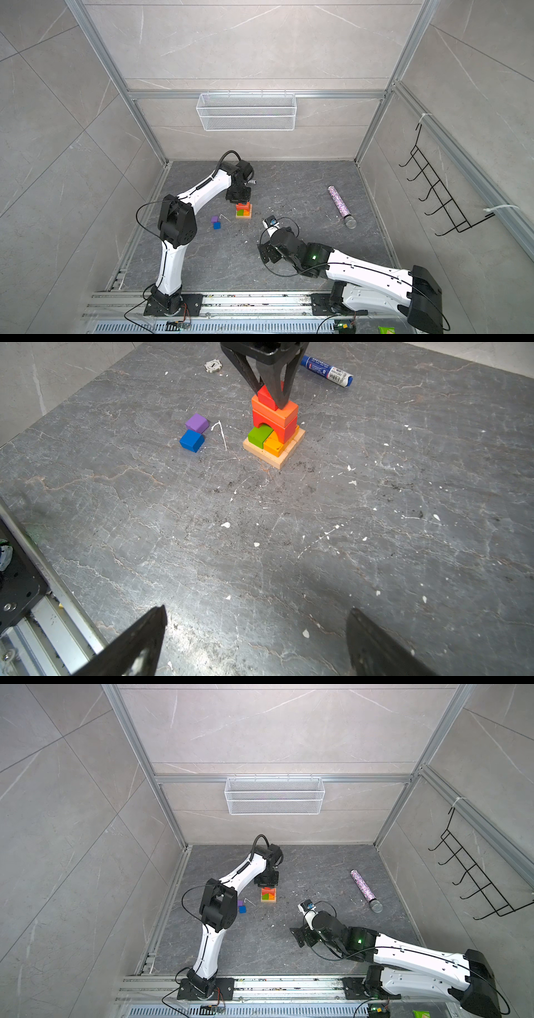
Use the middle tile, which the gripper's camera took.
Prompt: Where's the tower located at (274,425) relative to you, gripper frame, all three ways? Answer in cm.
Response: right: 3.0, up: 6.6, forward: 22.5

